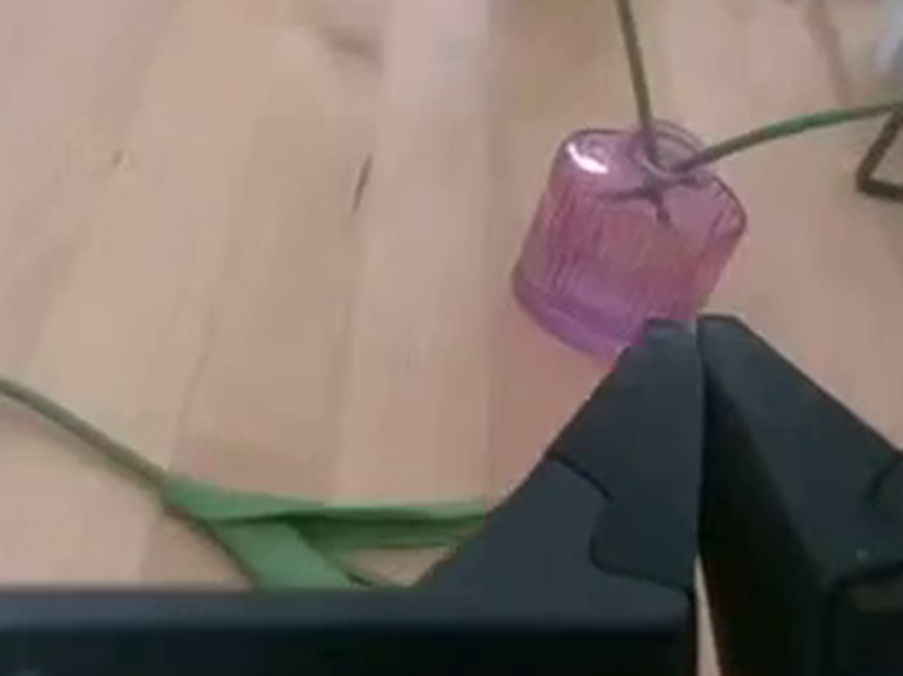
To grasp the purple vase at (638, 231), what opening width is needed?
a: 1.4 inches b: 2.6 inches
b: 2.6 inches
what depth is the purple vase at (638, 231) at
a: 9.0 inches b: 5.8 inches c: 21.8 inches d: 14.0 inches
d: 14.0 inches
